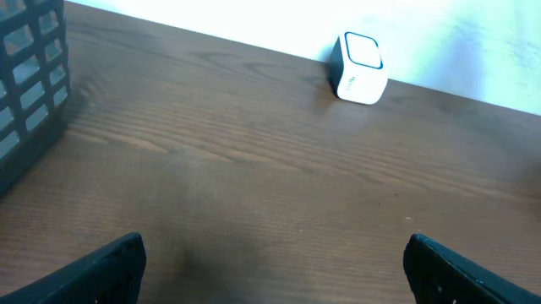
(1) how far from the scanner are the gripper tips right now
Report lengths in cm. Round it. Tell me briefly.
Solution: 45 centimetres from the fingertips.
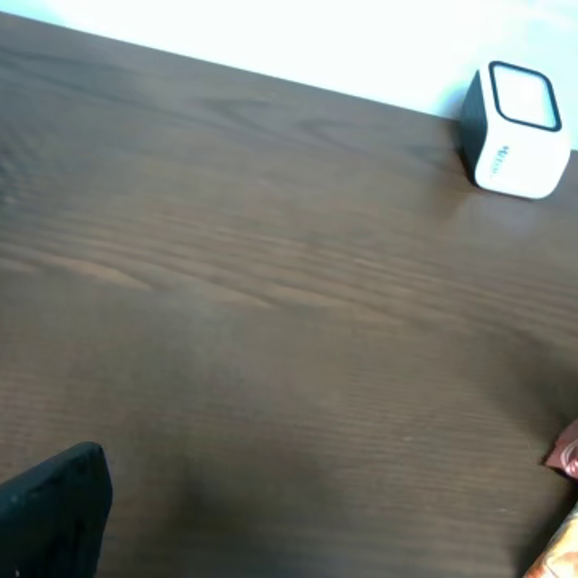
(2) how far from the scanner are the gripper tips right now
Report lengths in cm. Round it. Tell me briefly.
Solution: 45 centimetres from the fingertips.
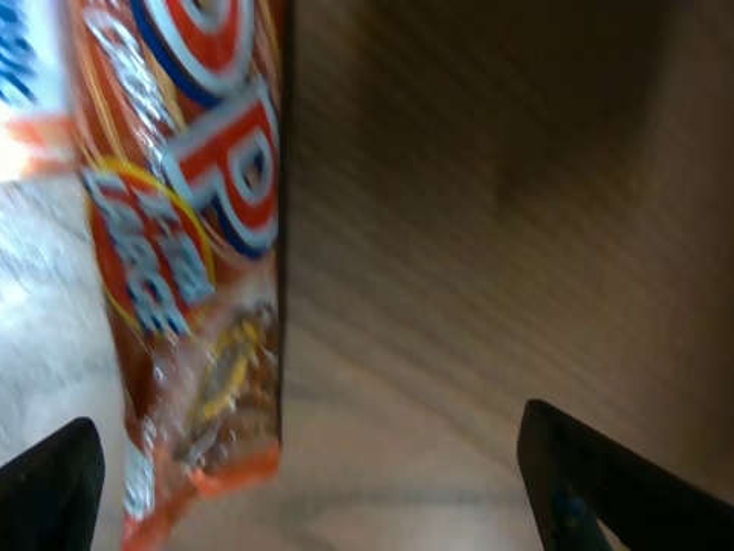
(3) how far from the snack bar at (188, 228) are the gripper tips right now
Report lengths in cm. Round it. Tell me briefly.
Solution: 5 centimetres from the fingertips.
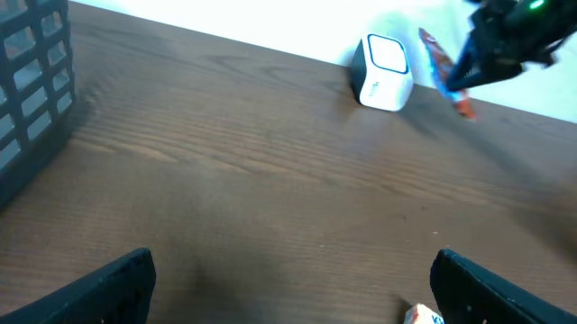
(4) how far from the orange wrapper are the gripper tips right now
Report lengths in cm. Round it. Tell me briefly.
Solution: 43 centimetres from the fingertips.
